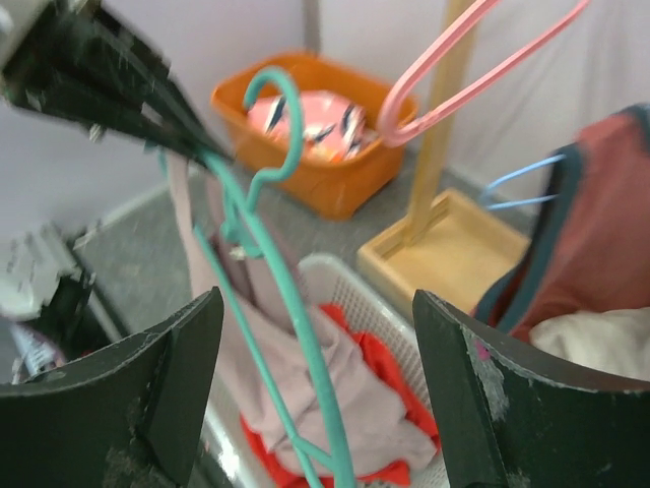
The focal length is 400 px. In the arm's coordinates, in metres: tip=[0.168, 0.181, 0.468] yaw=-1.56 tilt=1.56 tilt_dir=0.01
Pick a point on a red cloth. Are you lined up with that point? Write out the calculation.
Red cloth: at (378, 356)
Where the gripper would land if lowered vertically: (325, 378)
Error right in the picture ≈ 0.063 m
Error up in the picture ≈ 0.145 m
Picture right, in the arm's axes = (cos(yaw), sin(yaw)) = (cos(-1.56), sin(-1.56)) = (0.011, -1.000)
Picture up, in the arm's axes = (-sin(yaw), cos(yaw)) = (1.000, 0.011)
Move = error right × picture right + error up × picture up = 0.063 × (0.011, -1.000) + 0.145 × (1.000, 0.011) = (0.146, -0.061) m
New position = tip + move = (0.168, 0.181) + (0.146, -0.061) = (0.314, 0.120) m
Distance to move = √(0.146² + (-0.061)²) = 0.158 m
Lined up (within 0.02 m)? 0.158 ≥ 0.02, so no
